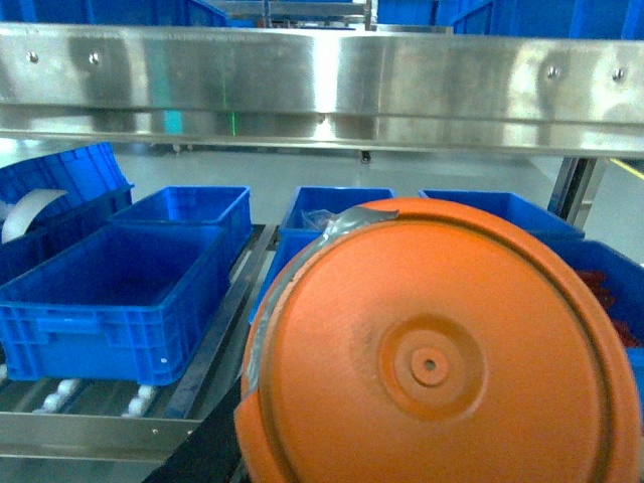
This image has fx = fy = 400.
**Question:** Guess how far the orange cap located at [443, 352] is from the lens.
**Answer:** 3.3 inches

**Question:** Guess how far the spot at [143, 313] is from the lens.
**Answer:** 25.8 inches

**Question:** Guess how far the spot at [62, 329] is from the lens.
**Answer:** 25.8 inches

